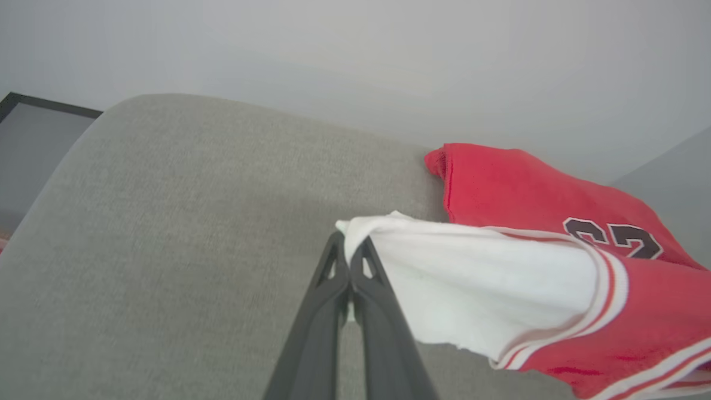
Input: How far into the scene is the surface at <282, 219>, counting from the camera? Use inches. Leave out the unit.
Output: 10.4
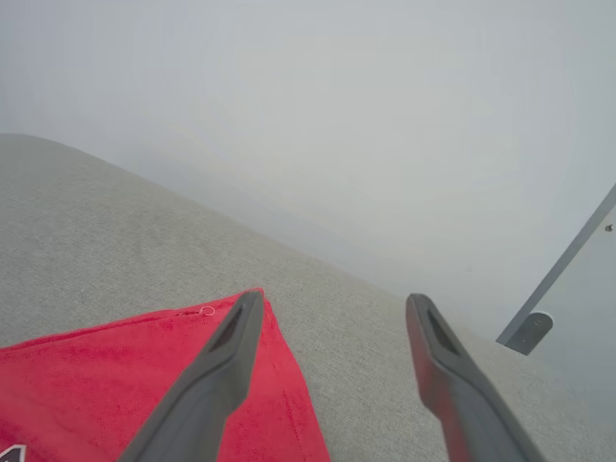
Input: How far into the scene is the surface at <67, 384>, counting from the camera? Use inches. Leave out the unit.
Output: 10.3
